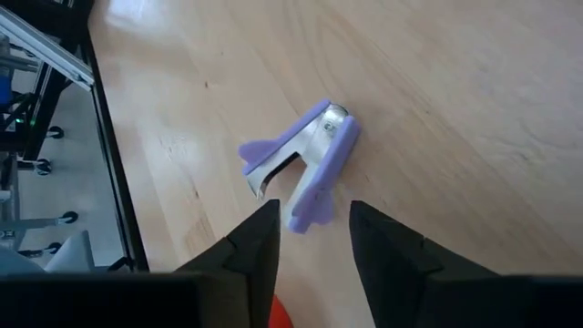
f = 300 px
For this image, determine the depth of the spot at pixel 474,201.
roughly 98 millimetres

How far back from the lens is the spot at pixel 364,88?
roughly 127 millimetres

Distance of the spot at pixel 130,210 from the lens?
roughly 273 millimetres

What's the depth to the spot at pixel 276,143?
roughly 139 millimetres

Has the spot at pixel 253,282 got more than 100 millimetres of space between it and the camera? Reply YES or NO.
NO

